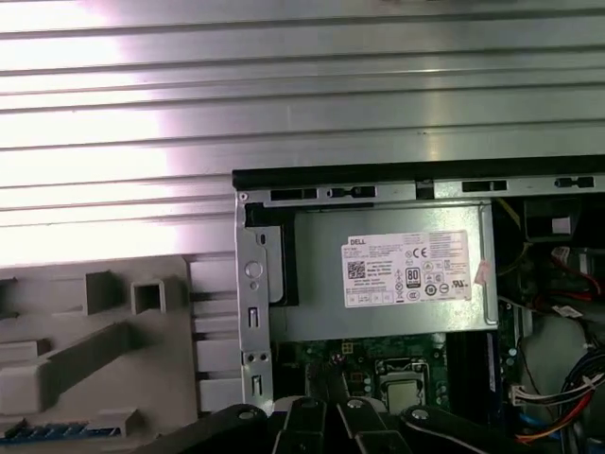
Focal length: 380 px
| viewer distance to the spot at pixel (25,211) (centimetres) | 37.8 |
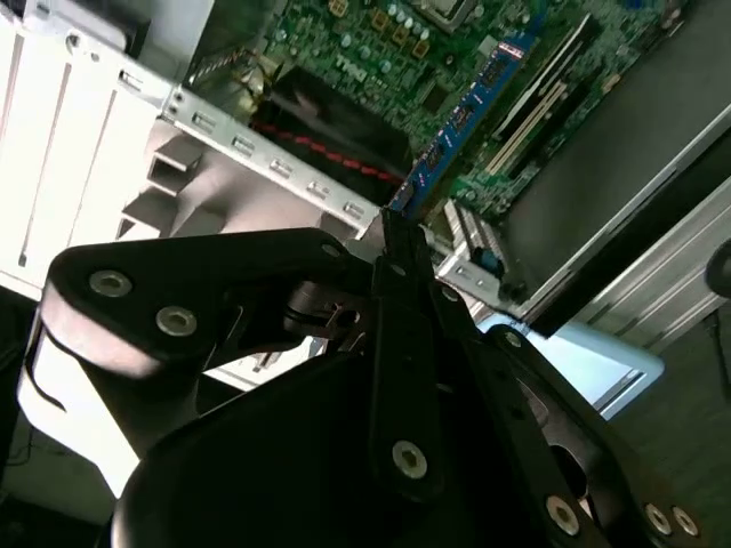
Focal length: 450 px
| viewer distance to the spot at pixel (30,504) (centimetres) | 201.3 |
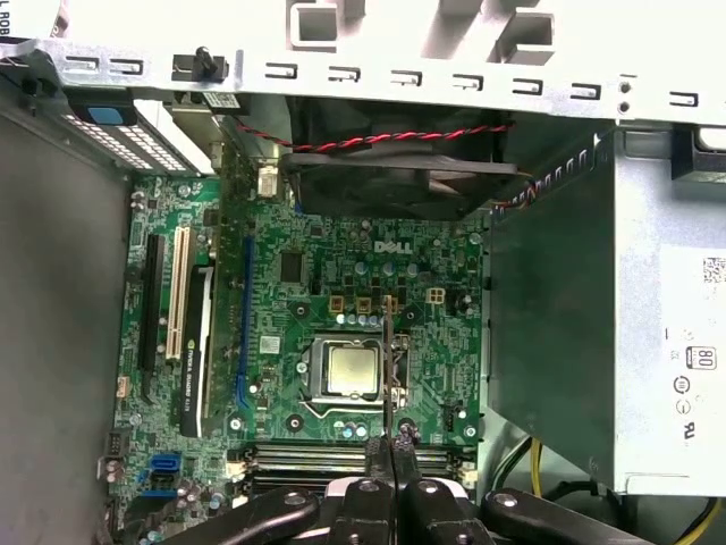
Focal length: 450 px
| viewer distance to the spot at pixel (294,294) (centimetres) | 30.8 |
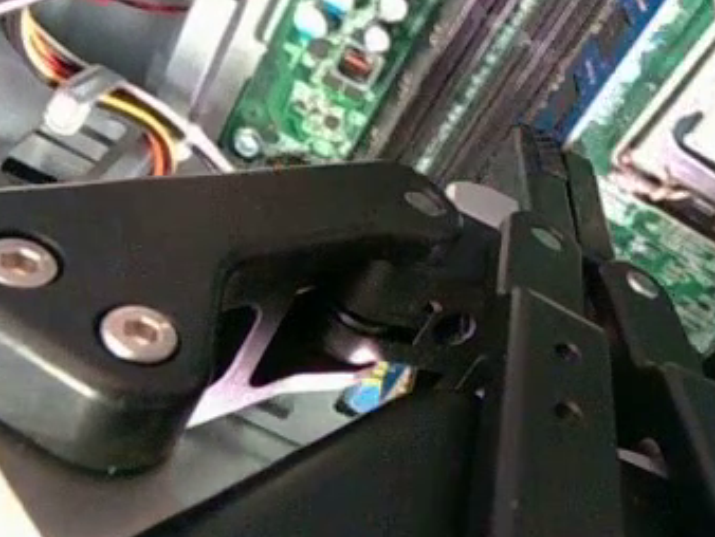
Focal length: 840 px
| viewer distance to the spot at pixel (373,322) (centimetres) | 11.3 |
